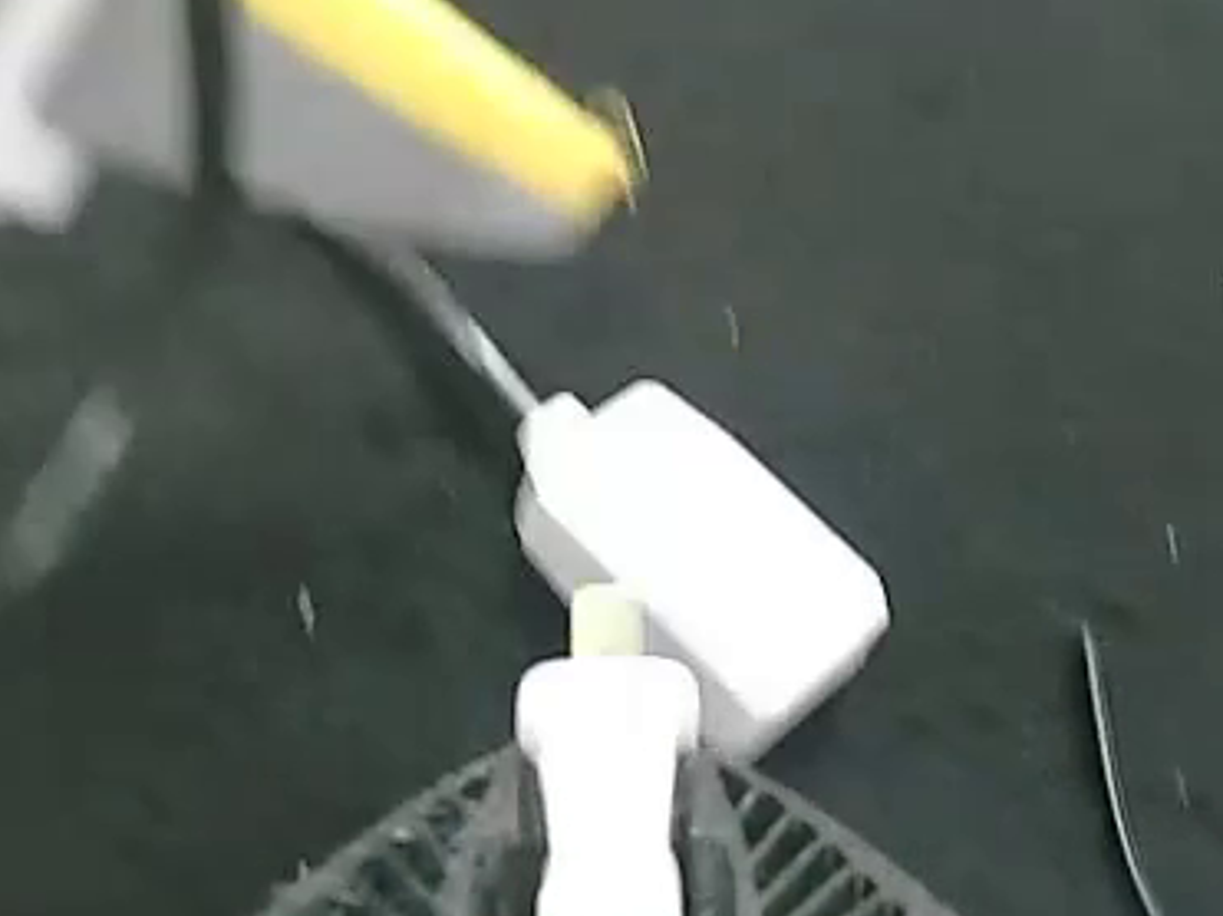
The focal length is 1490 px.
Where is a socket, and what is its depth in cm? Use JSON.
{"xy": [716, 561], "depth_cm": 20.1}
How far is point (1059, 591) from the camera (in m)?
0.234
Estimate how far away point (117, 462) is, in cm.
20.7
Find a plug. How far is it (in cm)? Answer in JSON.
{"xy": [604, 871], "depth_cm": 11.7}
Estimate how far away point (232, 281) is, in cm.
22.4
